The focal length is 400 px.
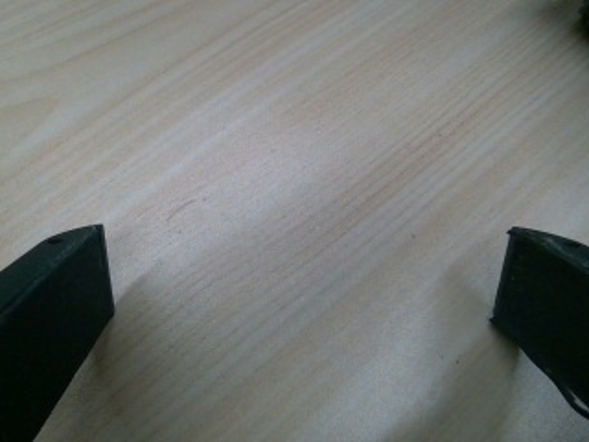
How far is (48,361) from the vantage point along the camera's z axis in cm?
6.2

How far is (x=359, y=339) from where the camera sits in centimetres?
9.8

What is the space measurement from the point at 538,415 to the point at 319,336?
0.171ft

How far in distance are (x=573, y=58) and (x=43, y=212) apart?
17.8 cm

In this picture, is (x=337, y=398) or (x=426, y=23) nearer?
(x=337, y=398)

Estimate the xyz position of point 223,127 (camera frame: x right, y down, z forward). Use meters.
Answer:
(-0.022, -0.029, 0.122)

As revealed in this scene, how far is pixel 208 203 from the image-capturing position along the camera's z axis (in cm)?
11.1

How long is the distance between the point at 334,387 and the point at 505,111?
0.101 m

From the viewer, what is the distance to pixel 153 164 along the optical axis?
0.378 ft

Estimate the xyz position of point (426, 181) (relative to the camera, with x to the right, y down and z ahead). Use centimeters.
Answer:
(3.8, -1.1, 11.8)

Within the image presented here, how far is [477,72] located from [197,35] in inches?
3.83

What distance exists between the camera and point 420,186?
4.62 inches

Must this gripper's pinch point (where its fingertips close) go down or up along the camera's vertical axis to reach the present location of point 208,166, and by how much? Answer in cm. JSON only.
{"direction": "up", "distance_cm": 2.2}

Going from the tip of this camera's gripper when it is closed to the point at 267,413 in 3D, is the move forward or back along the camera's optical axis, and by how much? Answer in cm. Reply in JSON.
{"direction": "back", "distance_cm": 2.3}

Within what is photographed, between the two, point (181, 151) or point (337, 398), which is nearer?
point (337, 398)

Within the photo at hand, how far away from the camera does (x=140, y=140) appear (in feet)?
0.389

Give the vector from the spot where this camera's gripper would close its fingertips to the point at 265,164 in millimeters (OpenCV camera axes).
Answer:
(-11, -23, 4)

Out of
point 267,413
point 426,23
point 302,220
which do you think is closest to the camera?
point 267,413

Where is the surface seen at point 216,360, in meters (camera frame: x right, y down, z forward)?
(-0.019, 0.033, 0.094)

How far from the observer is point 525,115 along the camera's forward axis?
0.430ft

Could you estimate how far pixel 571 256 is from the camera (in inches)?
2.92

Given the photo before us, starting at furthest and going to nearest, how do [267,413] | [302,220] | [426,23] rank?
[426,23] > [302,220] > [267,413]

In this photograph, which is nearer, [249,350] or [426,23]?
[249,350]

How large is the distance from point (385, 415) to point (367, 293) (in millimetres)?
28

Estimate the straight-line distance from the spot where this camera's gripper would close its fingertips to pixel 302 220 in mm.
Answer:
7

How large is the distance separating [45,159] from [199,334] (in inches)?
2.81

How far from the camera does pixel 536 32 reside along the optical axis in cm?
14.8
